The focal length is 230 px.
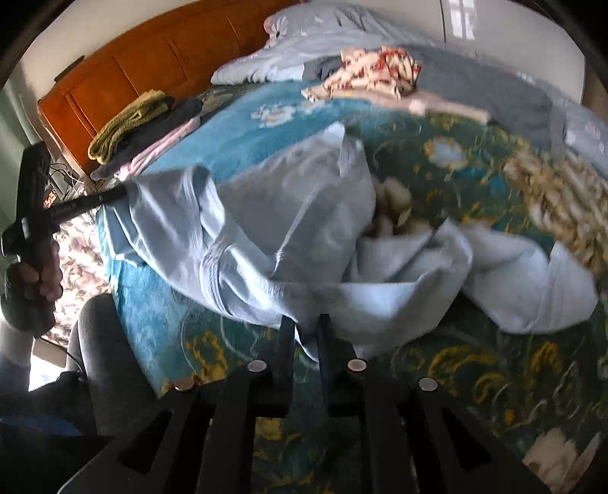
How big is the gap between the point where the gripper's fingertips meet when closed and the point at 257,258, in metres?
0.06

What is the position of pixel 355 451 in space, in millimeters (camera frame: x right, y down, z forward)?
(38, 137, 125)

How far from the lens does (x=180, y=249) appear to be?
0.19 meters

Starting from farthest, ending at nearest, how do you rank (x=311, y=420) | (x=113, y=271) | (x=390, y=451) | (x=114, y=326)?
1. (x=113, y=271)
2. (x=114, y=326)
3. (x=311, y=420)
4. (x=390, y=451)

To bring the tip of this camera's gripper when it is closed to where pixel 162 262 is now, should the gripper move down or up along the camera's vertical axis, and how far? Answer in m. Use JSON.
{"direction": "up", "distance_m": 0.036}

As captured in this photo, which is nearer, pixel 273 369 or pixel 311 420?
pixel 273 369

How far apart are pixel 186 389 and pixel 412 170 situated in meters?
0.30

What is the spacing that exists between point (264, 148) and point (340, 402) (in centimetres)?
39.6

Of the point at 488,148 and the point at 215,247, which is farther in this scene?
the point at 488,148

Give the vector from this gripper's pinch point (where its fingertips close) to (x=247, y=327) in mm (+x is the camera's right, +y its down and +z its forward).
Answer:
(-51, 22, 70)

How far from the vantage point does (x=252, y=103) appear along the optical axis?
567mm

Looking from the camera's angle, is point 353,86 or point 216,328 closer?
point 216,328

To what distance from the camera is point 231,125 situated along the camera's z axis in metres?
0.50

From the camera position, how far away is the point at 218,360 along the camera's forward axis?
18.9 centimetres

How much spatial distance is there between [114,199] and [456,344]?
36.0 cm

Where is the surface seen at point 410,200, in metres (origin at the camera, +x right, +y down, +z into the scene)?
(0.116, -0.066, 0.228)

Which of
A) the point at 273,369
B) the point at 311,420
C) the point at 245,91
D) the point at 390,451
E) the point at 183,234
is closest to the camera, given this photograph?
the point at 390,451

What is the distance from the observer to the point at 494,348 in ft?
0.42

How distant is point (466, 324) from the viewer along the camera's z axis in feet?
0.48

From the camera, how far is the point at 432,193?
225 millimetres

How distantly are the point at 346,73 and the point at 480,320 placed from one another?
0.59m

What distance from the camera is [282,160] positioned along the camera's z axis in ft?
1.04

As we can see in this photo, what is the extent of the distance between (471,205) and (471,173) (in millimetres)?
63

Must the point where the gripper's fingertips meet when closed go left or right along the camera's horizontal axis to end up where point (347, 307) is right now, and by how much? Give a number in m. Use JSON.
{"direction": "right", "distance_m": 0.024}

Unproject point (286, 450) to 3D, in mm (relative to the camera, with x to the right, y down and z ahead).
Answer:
(-13, 148, 138)

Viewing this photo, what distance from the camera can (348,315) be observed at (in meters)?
0.12

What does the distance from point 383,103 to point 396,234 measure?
331mm
